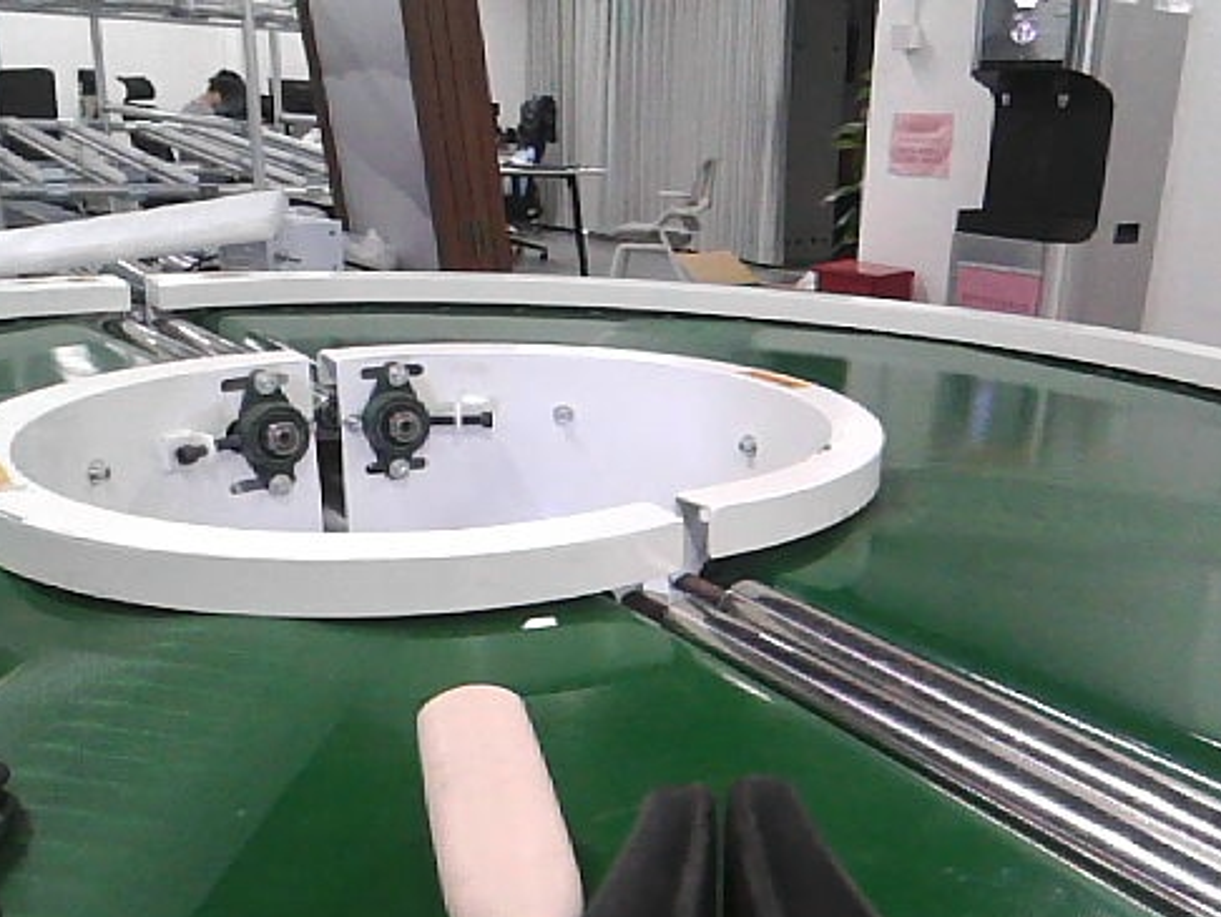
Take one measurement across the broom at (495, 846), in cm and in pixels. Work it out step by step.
Real size ~ 3.8 cm
Edge pixels: (436, 861), (565, 829)
Apparent size = sqrt((565 - 436)**2 + (861 - 829)**2) = 133 px
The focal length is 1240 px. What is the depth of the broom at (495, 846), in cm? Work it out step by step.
Distance from the camera = focal length * real size / apparent size = 1240 * 3.8 / 133 = 35.4 cm
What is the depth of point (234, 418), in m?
1.04
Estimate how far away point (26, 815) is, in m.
0.46
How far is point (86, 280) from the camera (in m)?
1.49
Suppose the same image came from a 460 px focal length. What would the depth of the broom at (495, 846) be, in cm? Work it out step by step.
Distance from the camera = focal length * real size / apparent size = 460 * 3.8 / 133 = 13.1 cm
